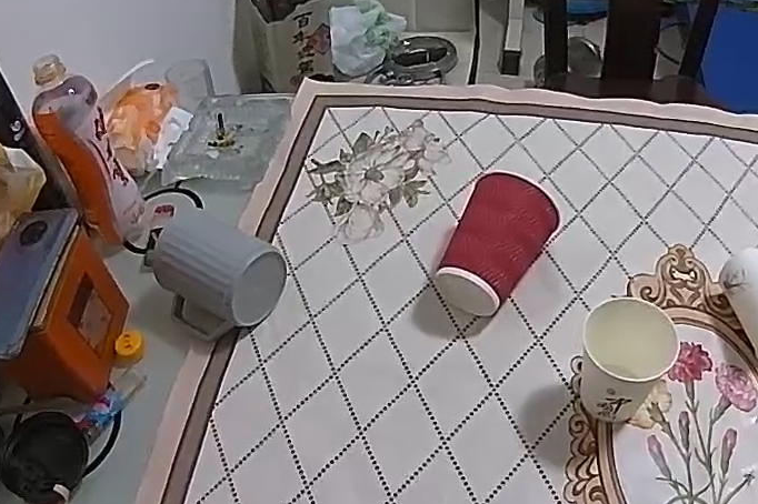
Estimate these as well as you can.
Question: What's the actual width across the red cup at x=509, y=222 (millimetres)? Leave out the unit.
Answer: 70

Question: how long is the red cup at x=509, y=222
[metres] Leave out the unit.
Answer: 0.126

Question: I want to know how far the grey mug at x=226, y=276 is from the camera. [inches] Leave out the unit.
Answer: 21.4

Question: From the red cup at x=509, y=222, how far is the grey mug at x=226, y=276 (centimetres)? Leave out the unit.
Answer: 23.9

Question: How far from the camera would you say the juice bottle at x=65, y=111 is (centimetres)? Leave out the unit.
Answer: 53.4

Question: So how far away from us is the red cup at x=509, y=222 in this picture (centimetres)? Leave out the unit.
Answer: 56.6

